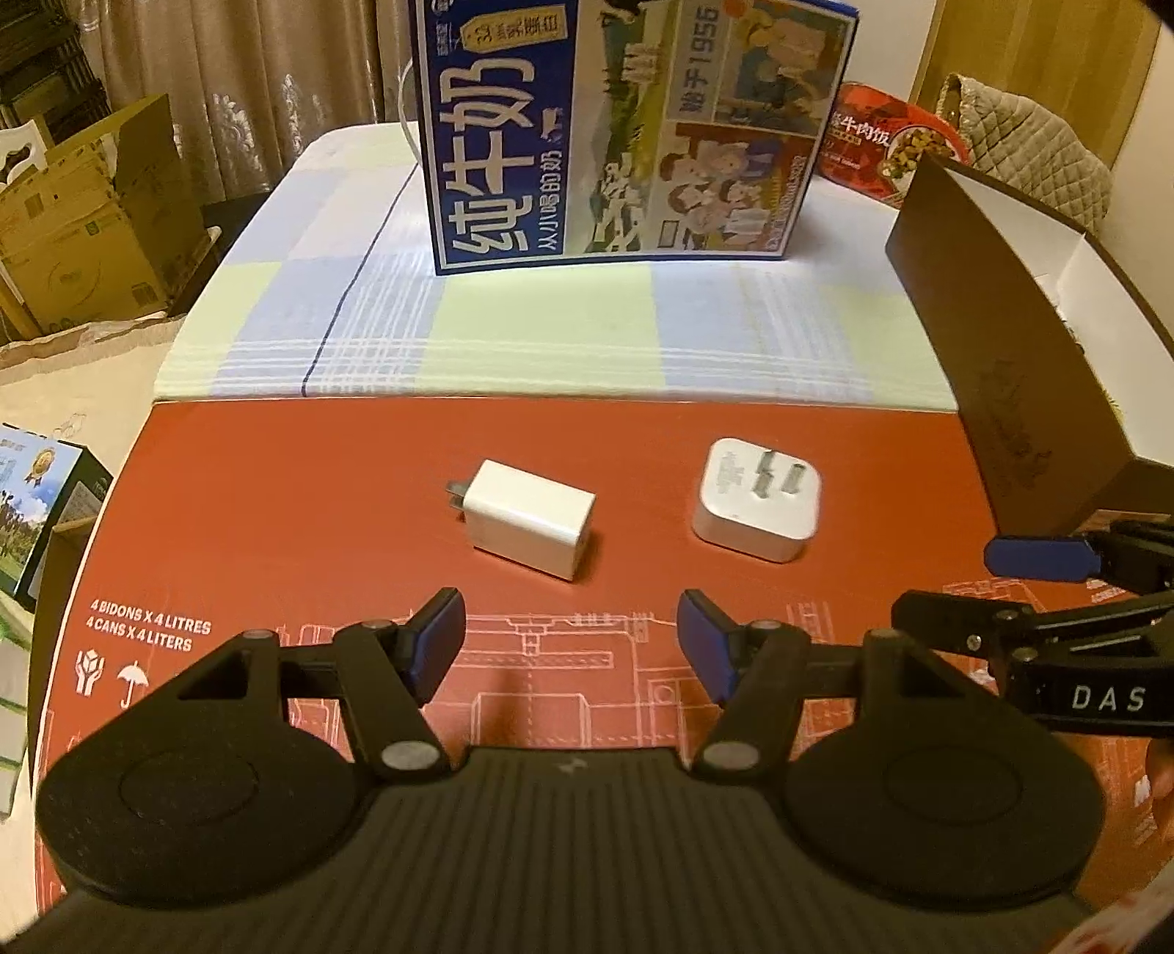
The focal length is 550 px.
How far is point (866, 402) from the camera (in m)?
0.323
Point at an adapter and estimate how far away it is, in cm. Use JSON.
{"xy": [760, 494], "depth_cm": 24.8}
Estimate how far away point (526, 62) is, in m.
0.248
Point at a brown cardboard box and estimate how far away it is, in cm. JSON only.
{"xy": [976, 293], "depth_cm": 29.9}
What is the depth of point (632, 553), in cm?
25.7
